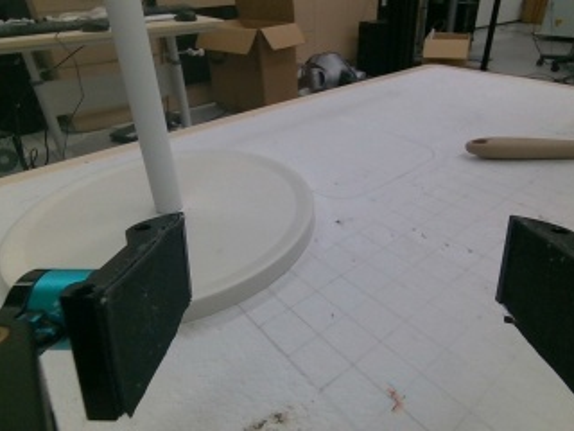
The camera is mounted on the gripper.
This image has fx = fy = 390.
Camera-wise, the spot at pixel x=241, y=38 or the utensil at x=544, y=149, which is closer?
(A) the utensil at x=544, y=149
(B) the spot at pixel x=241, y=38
A
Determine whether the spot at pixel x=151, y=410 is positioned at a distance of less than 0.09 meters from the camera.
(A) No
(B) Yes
A
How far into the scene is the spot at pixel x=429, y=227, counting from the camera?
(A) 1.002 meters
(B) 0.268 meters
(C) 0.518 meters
B
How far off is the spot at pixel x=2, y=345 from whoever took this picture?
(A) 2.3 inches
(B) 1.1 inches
A
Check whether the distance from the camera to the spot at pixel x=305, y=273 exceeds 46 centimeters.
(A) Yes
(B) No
B
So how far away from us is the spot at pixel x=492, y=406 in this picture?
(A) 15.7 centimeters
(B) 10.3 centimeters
A
